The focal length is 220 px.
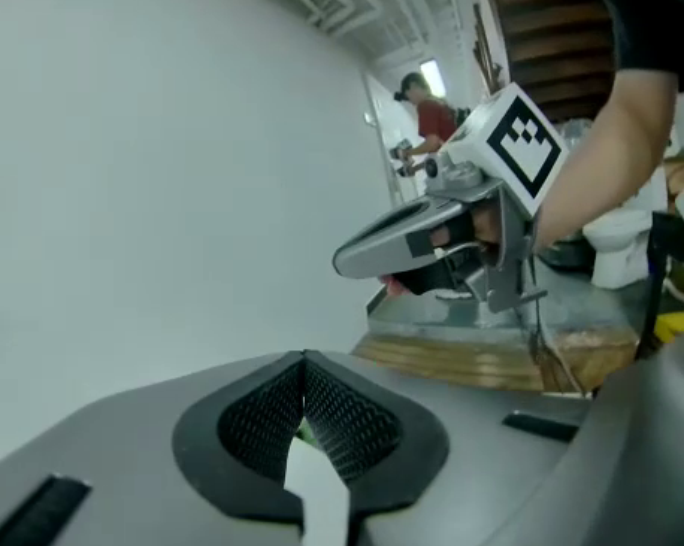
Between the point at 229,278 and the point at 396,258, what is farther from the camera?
the point at 229,278

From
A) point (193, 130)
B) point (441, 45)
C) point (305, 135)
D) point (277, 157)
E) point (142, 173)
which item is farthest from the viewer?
point (441, 45)

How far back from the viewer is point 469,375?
42.32 inches

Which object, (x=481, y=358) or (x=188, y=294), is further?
(x=481, y=358)

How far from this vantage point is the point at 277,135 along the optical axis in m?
0.906

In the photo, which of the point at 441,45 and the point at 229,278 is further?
the point at 441,45

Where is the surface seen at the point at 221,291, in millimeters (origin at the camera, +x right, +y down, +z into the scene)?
(-412, 75, 718)

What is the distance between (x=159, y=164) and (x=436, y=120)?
165.2 cm

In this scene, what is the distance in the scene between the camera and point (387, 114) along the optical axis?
87.29 inches

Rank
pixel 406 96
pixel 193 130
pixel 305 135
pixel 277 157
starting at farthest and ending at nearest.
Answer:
pixel 406 96
pixel 305 135
pixel 277 157
pixel 193 130

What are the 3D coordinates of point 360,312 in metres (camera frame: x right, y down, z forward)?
(0.128, 0.270, 1.564)

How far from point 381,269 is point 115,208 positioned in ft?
2.290

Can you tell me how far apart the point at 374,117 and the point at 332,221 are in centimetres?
141.2

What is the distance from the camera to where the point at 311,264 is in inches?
44.28

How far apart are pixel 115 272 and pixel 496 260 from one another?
76.5 centimetres

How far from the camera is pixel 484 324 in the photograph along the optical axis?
129.7 cm

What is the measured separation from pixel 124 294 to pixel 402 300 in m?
1.736

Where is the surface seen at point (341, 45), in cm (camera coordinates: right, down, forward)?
(8.4, -207.9, 147.4)

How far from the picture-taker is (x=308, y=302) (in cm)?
110.9

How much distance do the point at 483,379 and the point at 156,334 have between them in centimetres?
136.1

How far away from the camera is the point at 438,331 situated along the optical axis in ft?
4.601

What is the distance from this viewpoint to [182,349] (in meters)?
0.601

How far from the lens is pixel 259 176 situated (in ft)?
2.729
